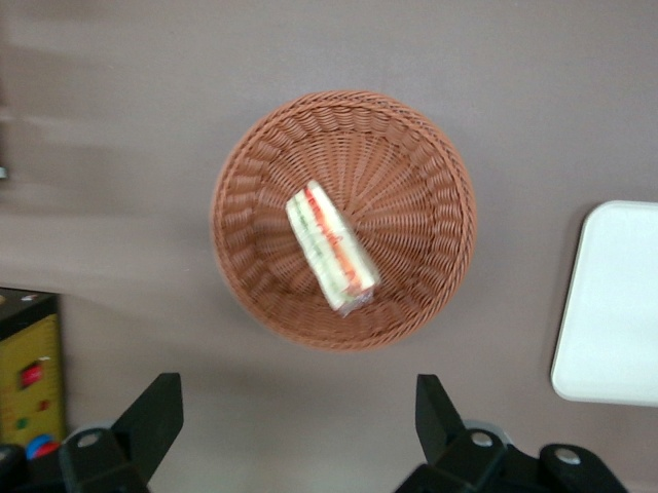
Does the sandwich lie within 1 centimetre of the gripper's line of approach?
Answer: No
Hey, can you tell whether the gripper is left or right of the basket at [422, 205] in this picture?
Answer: Left
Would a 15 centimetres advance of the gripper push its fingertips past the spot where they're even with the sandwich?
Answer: No
